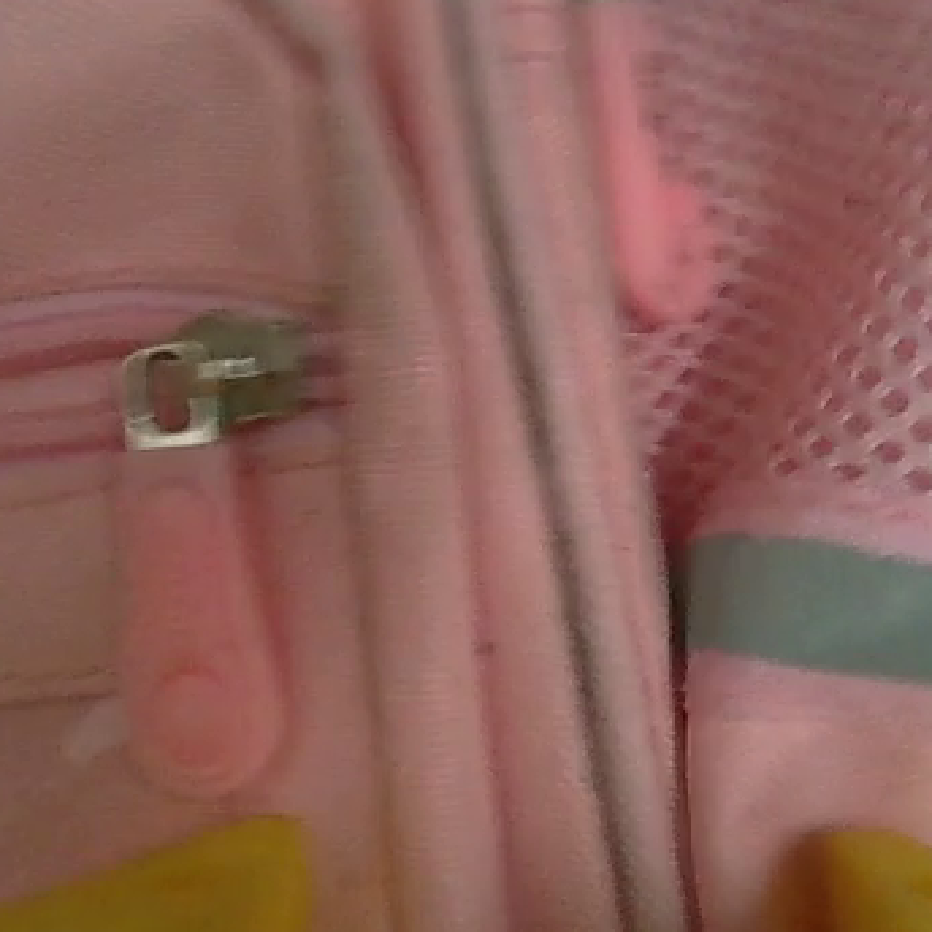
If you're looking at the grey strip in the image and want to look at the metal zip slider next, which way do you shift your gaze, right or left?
left

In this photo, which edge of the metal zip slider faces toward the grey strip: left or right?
right

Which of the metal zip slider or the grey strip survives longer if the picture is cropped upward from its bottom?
the metal zip slider

